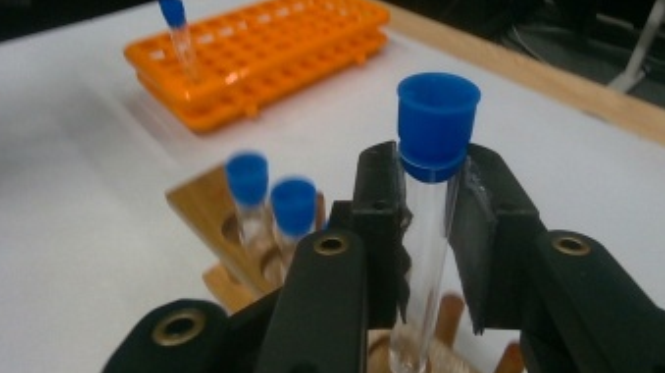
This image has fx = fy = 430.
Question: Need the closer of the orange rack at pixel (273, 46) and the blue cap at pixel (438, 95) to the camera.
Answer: blue cap

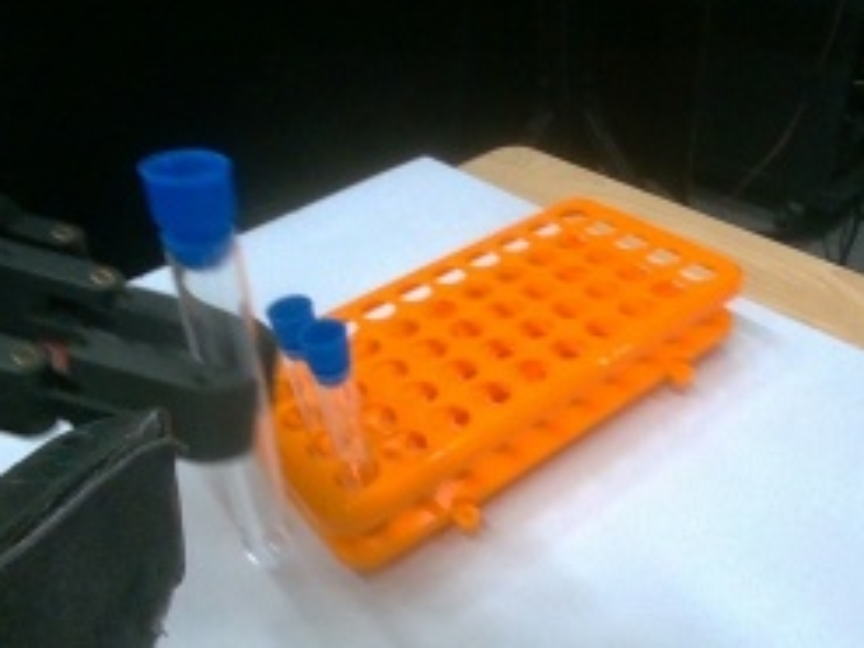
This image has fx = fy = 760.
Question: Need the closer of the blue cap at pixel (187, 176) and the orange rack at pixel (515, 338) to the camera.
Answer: blue cap

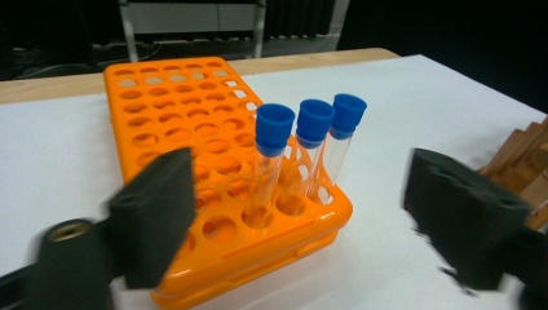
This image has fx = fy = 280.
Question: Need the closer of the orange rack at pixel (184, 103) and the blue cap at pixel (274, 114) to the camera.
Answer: blue cap

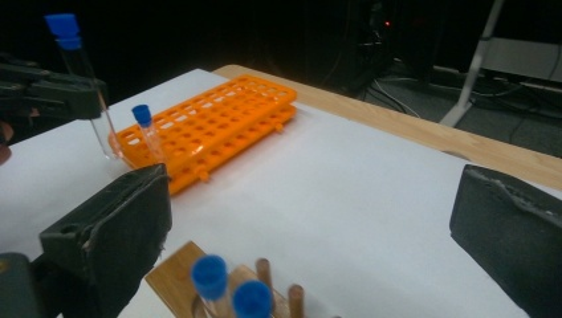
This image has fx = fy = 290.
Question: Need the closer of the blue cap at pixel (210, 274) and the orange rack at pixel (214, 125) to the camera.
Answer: blue cap

